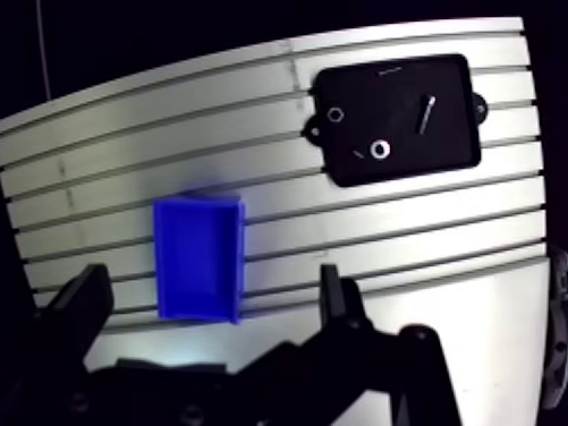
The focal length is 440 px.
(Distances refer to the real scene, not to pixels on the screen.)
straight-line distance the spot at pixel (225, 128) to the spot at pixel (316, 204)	153mm
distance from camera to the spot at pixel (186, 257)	578mm
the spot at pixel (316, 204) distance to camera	561mm
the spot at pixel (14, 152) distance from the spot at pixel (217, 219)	334mm
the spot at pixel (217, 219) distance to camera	566mm
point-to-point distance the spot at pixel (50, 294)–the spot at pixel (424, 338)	638mm
